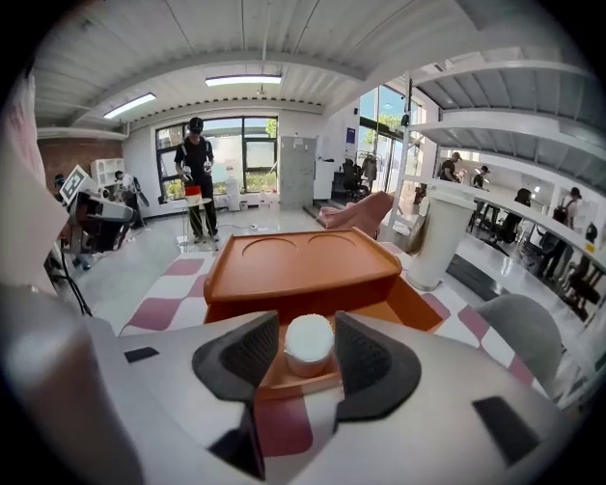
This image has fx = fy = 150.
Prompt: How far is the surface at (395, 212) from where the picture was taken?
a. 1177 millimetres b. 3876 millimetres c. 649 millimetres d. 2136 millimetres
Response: a

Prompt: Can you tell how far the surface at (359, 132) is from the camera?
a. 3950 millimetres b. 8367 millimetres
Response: a

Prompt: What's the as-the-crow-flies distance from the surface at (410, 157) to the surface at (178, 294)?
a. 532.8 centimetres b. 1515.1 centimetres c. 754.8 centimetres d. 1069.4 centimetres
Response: c

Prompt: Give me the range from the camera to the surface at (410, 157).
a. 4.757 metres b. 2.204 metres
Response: a

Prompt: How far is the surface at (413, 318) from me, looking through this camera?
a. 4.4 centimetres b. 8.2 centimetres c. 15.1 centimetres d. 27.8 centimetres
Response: c

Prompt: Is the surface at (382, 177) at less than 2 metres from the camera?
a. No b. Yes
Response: a

